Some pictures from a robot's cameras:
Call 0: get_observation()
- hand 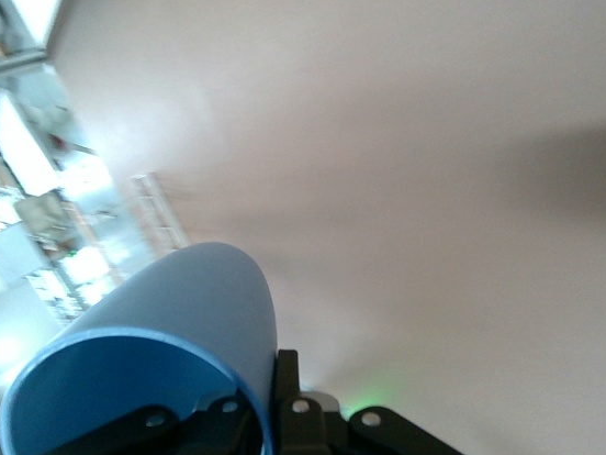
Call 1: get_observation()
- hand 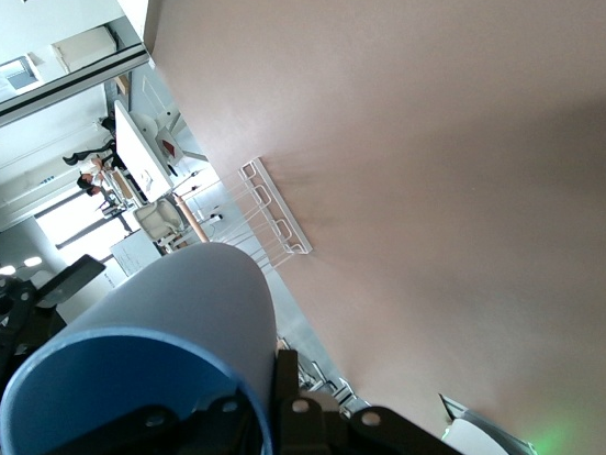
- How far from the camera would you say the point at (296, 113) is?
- 65.1 centimeters.
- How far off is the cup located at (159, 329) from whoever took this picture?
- 11.1 centimeters.
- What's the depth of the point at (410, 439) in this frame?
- 10.3 centimeters.
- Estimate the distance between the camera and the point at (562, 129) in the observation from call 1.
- 31.8 centimeters.
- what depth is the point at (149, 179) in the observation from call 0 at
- 102.5 centimeters.
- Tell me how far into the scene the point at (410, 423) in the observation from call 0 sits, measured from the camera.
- 11.1 centimeters.
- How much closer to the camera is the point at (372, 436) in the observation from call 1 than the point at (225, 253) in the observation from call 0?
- 8.3 centimeters.
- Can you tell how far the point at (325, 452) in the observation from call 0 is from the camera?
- 9.4 centimeters.
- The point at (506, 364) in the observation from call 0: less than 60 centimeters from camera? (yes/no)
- Yes.
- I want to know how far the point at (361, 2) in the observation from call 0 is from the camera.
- 36.5 centimeters.
